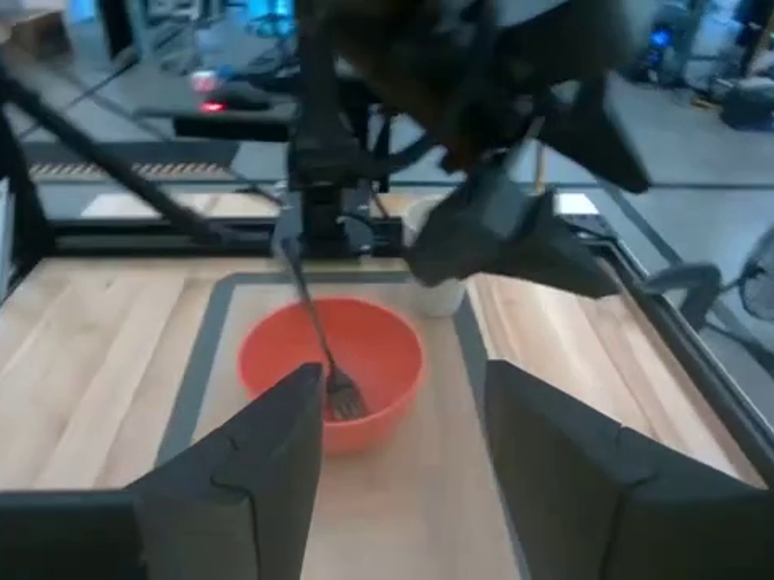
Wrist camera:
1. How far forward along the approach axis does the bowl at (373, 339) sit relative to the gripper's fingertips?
33.7 cm
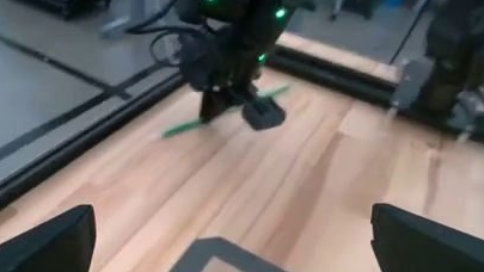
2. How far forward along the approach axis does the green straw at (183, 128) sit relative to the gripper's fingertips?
43.6 cm
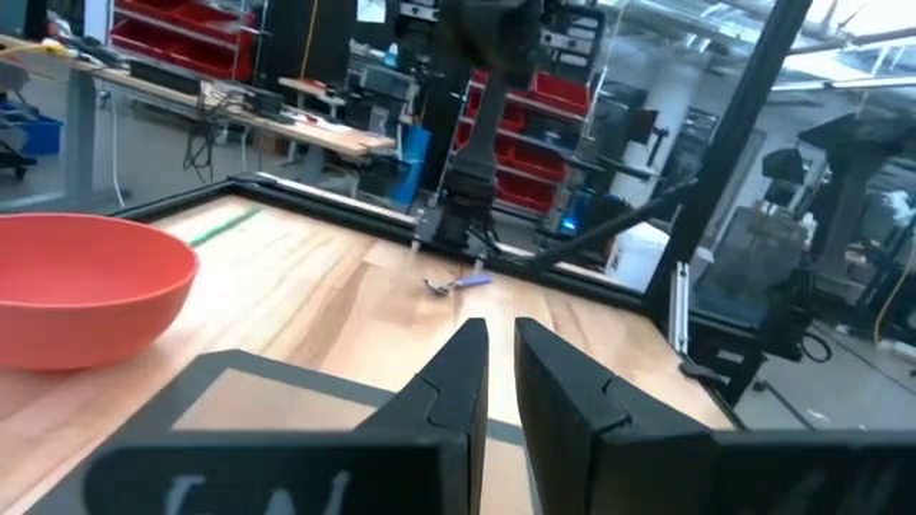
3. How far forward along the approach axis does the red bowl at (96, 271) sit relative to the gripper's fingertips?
25.4 cm
